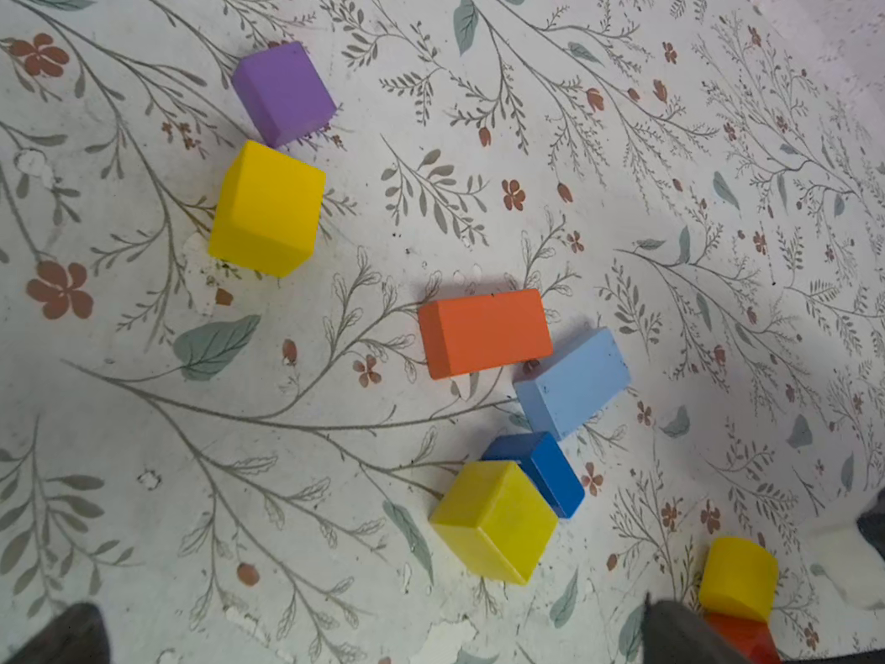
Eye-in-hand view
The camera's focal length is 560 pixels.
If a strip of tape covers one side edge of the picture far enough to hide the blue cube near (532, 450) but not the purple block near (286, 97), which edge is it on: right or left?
right
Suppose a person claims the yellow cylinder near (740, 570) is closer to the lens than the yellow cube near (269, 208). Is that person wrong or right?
wrong
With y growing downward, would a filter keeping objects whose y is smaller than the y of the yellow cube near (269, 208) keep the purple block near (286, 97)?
yes
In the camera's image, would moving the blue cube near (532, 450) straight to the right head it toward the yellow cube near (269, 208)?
no
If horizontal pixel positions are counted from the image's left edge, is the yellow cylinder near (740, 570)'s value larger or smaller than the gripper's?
larger
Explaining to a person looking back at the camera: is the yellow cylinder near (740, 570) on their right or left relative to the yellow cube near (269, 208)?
left
